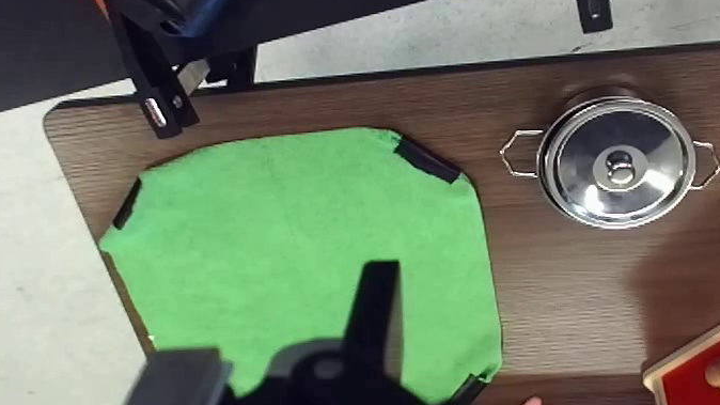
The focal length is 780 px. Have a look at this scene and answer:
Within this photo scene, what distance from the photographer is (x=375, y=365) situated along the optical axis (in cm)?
12.1

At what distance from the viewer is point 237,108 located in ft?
1.89

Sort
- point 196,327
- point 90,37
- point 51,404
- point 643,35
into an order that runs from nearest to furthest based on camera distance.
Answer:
point 90,37, point 196,327, point 643,35, point 51,404

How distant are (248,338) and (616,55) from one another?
0.39 meters

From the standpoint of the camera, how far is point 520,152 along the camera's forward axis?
54.7 cm

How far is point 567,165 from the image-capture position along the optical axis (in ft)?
1.66

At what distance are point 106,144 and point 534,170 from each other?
31.6 cm

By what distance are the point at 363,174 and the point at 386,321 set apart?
45.5 centimetres

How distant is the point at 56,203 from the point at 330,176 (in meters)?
1.10

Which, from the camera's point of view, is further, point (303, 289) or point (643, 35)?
point (643, 35)

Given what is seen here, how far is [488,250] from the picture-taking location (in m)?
0.60

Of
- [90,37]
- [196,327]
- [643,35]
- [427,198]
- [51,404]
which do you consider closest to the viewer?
[90,37]

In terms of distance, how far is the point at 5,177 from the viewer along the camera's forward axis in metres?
1.53

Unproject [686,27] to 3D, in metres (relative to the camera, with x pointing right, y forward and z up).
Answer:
(0.489, 1.122, 0.265)

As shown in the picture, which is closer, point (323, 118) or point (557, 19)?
point (323, 118)

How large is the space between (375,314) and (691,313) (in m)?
0.54

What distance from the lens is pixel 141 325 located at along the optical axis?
2.352 ft

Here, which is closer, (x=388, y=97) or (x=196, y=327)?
(x=388, y=97)

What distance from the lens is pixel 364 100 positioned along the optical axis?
55.2cm

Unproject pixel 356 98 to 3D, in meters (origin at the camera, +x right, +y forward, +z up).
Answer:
(-0.002, 0.552, 0.072)

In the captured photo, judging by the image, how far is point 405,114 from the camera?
1.808ft

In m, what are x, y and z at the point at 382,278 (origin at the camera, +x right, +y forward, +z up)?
(0.004, 0.147, -0.014)

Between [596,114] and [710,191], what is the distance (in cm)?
12.5
